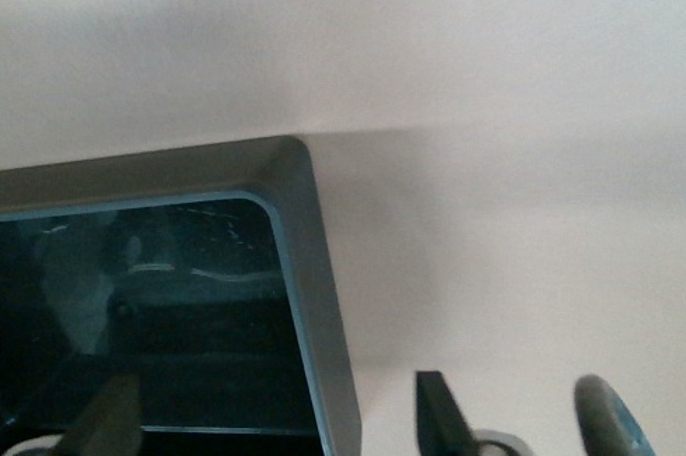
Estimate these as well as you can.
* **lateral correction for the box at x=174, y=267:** left
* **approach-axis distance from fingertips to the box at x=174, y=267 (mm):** 188
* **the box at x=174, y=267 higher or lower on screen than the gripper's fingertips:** higher
